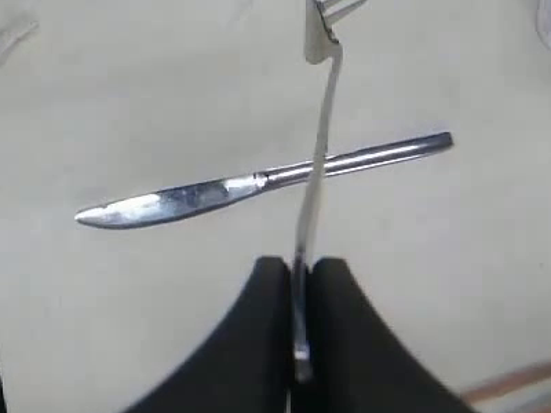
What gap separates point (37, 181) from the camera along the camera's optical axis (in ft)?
1.227

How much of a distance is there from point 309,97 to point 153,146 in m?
0.092

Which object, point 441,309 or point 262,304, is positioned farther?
point 441,309

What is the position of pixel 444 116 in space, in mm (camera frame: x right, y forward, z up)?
(97, 385, 52)

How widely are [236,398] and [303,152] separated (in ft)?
1.022

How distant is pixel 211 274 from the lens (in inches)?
14.68

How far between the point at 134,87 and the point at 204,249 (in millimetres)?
100

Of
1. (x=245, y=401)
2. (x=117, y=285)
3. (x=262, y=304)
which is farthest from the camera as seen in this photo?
(x=117, y=285)

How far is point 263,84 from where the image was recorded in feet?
1.257

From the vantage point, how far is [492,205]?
382 millimetres

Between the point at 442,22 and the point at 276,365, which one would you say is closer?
the point at 276,365

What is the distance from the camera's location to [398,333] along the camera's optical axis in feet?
1.227

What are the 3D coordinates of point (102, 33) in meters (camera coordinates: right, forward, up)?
(-0.099, 0.382, 0.099)

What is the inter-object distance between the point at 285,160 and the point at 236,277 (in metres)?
0.070

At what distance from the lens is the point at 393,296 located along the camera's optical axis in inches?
14.78

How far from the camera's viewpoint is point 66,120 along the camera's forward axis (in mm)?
377

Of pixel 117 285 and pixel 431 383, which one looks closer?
pixel 431 383

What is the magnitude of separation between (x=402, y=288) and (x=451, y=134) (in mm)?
91

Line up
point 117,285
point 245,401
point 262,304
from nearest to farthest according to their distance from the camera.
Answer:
point 245,401
point 262,304
point 117,285

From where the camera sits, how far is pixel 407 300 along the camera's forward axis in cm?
37.5

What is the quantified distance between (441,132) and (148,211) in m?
0.170

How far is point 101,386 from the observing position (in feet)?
1.202

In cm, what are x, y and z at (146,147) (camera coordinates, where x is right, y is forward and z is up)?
(-7.2, 37.8, 3.3)
